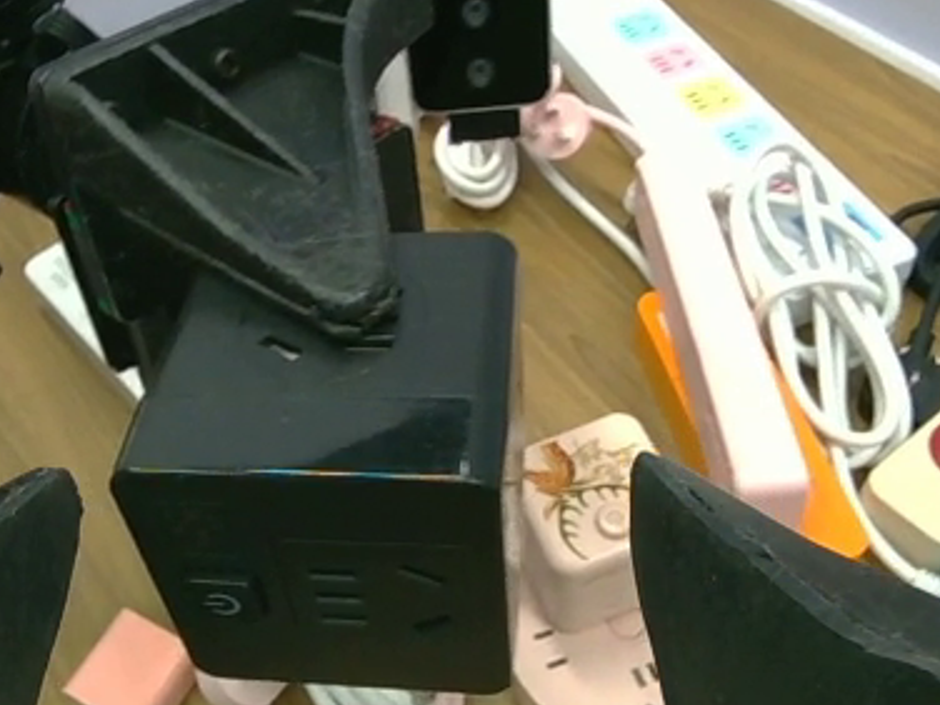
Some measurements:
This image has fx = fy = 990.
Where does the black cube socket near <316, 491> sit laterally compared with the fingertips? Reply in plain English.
Taken left-right from the claw, the black cube socket near <316, 491> is located 0.5 centimeters to the left.
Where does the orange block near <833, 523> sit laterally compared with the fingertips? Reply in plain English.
Taken left-right from the claw, the orange block near <833, 523> is located 19.1 centimeters to the right.
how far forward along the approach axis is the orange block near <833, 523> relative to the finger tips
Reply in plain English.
Measured along the approach axis, the fingertips are short of the orange block near <833, 523> by 12.5 centimeters.
